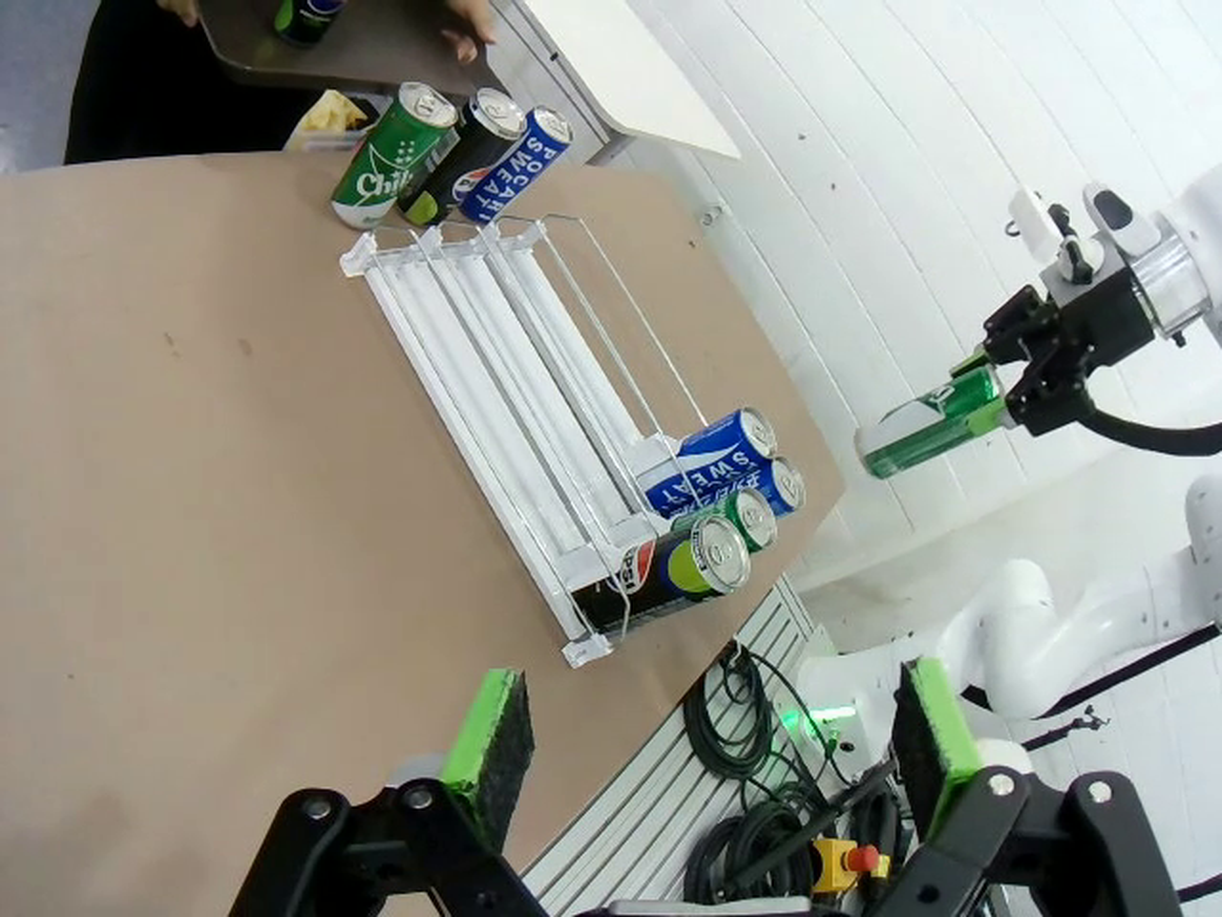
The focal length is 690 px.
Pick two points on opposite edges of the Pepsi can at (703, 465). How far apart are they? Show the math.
Physical size ≈ 13.2 cm
Edges: (650, 500), (769, 423)
Apparent size = √((769 − 650)² + (500 − 423)²) = 142 px
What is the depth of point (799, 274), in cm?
193.8
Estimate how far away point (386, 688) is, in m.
0.406
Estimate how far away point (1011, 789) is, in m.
0.082
